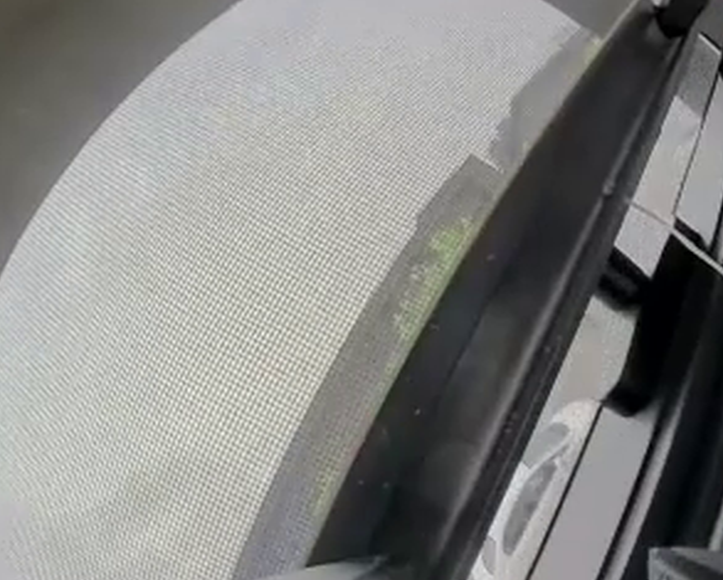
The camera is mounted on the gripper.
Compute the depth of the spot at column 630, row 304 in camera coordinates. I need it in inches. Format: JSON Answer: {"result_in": 5.8}
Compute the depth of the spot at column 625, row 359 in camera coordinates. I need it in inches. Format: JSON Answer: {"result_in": 5.4}
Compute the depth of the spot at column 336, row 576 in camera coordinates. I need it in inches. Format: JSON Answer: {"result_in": 3.3}
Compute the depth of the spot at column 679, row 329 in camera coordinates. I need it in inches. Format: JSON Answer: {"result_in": 5.1}
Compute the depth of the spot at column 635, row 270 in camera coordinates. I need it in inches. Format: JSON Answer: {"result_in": 5.9}
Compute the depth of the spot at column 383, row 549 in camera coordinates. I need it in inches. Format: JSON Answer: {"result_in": 3.9}
